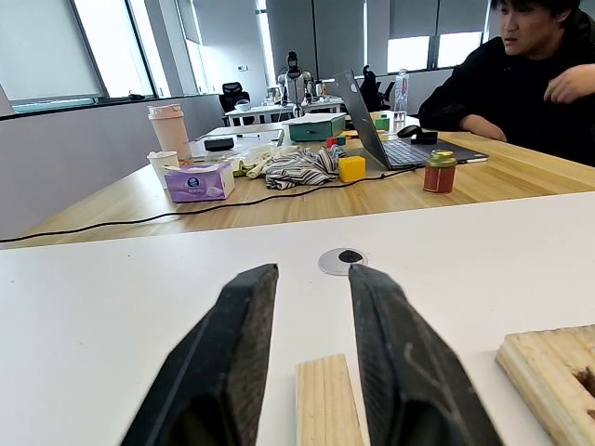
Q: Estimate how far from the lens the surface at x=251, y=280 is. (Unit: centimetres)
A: about 7.9 cm
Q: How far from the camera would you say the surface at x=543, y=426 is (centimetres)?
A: about 16.4 cm
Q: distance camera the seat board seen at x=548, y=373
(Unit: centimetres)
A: about 16.7 cm
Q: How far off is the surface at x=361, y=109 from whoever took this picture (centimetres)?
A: about 69.1 cm
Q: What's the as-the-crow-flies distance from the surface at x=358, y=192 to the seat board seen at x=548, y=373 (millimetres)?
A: about 449 mm
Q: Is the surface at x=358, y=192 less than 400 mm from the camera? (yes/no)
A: no
